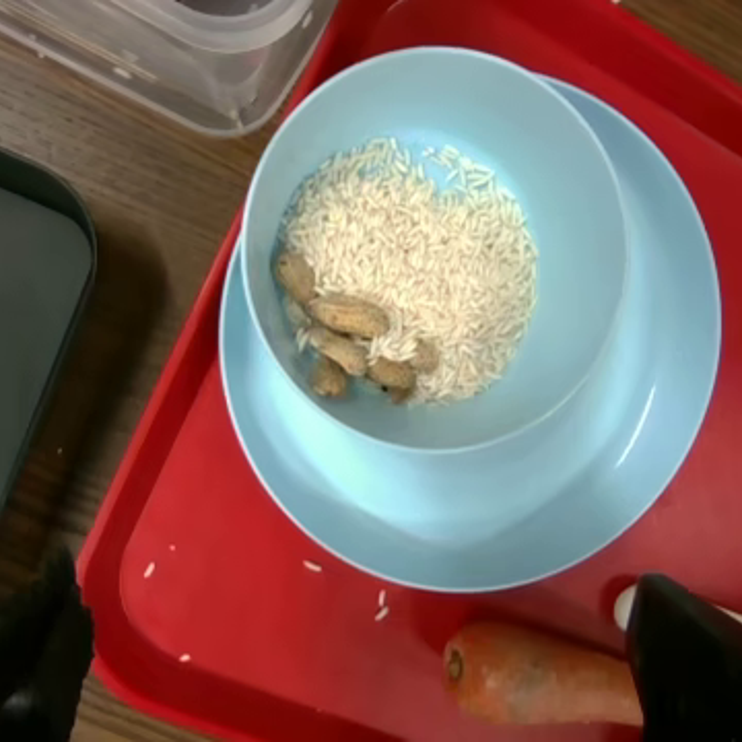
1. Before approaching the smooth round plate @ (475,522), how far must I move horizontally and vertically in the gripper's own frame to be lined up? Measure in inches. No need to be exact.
right: 2 inches / down: 4 inches
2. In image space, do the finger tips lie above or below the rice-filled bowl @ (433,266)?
below
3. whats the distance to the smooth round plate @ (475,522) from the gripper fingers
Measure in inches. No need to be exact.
7 inches
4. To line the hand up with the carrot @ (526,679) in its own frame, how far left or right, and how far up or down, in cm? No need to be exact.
right: 6 centimetres / down: 13 centimetres
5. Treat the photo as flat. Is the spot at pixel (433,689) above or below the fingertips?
below
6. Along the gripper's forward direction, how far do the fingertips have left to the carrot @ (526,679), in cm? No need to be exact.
10 centimetres
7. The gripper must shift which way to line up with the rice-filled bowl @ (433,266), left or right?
right
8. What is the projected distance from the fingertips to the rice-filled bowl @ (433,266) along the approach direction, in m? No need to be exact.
0.16 metres
